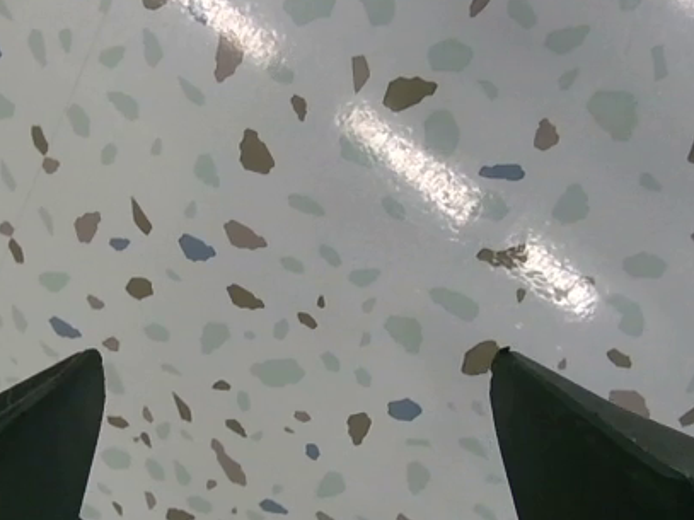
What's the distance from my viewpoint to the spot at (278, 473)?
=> Its depth is about 35 cm.
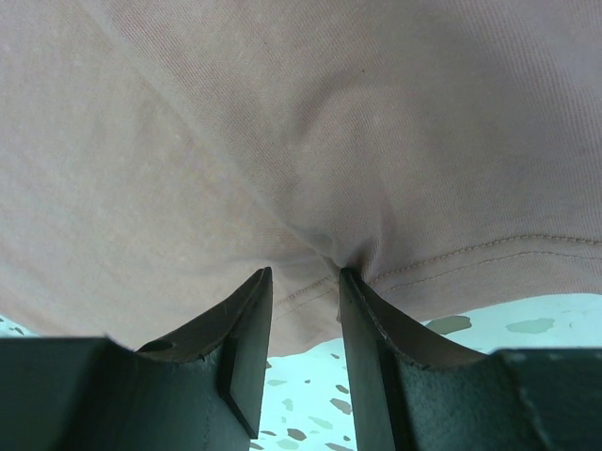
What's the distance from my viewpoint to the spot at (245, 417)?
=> Its depth is about 9 cm.
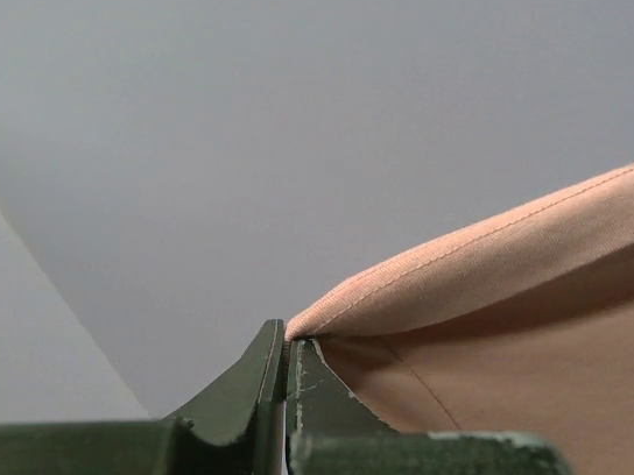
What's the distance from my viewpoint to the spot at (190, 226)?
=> Its depth is about 60 cm.
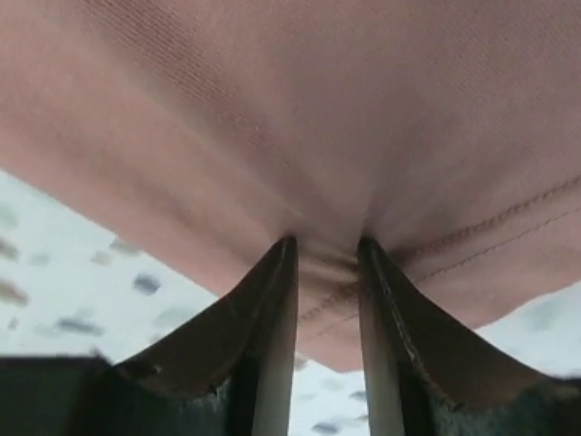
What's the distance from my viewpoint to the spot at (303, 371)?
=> Its depth is about 22 cm.
